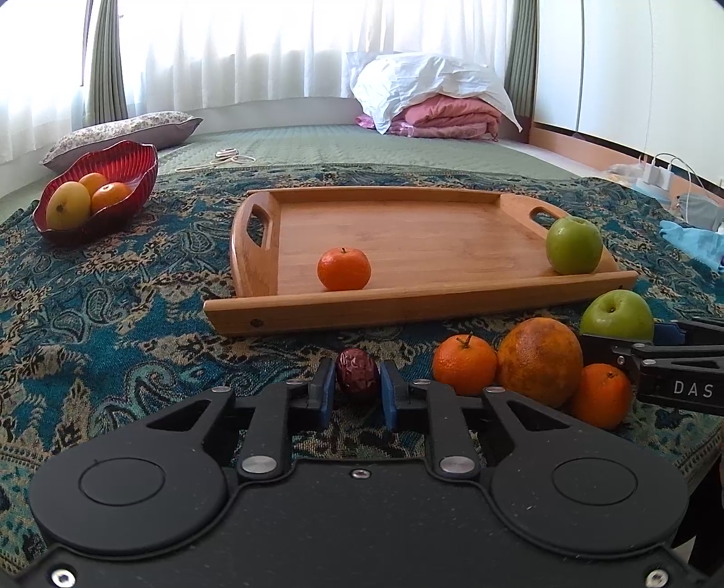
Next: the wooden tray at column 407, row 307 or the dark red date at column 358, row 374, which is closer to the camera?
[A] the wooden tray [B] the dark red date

B

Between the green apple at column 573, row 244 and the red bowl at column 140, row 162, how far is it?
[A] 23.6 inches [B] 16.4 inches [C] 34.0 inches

A

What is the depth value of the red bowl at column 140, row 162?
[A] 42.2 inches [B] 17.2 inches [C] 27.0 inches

B

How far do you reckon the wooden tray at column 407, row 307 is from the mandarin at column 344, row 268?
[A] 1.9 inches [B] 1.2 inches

A

